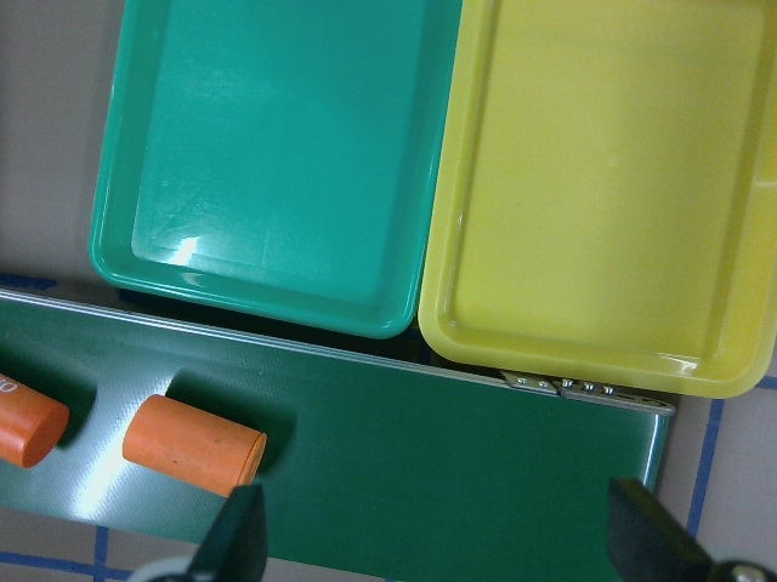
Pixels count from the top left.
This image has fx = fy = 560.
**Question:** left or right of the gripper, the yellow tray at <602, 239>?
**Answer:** right

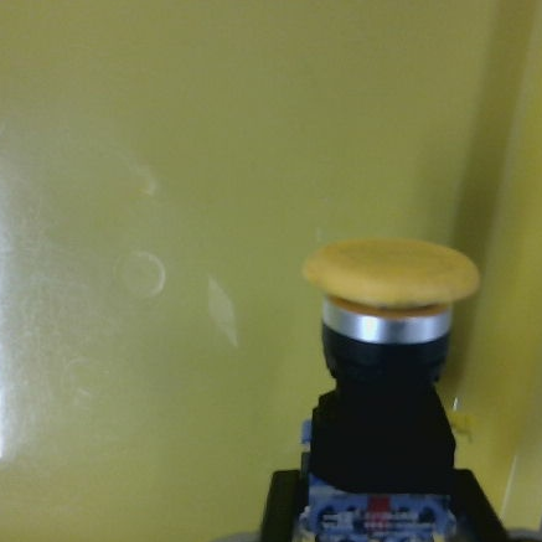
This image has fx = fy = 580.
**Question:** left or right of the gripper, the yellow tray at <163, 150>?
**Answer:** left

